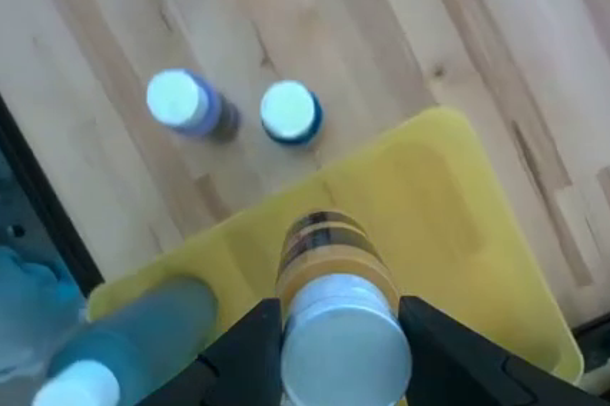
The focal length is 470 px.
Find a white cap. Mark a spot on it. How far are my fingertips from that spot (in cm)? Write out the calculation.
Where the fingertips would meet: at (350, 321), depth ≈ 10.9 cm
White cap: at (80, 393), depth ≈ 18.8 cm
Forward = object depth - fingertip depth = 18.8 - 10.9 = 7.9 cm
Right of the fingertips ≈ -10.2 cm
Down from the fingertips ≈ 4.3 cm
Total distance = √(forward² + right² + down²) = √(7.9² + (-10.2)² + 4.3²) = 13.6 cm
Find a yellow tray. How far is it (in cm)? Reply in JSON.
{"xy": [414, 186], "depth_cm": 32.9}
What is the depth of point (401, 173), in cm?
32.8
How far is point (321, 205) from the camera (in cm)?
33.5
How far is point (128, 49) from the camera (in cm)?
32.9
